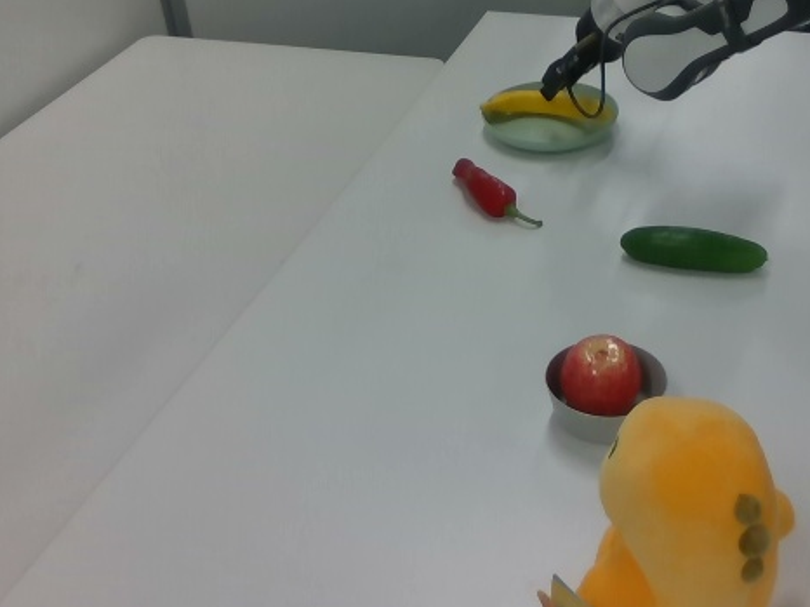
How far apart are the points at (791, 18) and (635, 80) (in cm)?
20.2
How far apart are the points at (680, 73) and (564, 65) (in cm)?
24.9
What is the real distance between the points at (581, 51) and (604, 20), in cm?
7.4
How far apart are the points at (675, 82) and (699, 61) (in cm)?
4.1
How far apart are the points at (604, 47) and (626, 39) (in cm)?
14.8
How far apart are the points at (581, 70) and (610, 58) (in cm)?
5.6
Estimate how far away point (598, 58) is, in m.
1.393
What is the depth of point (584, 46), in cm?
138.8
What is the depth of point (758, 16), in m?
1.098
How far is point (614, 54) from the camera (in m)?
1.386
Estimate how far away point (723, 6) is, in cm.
111.9
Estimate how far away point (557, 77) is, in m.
1.420
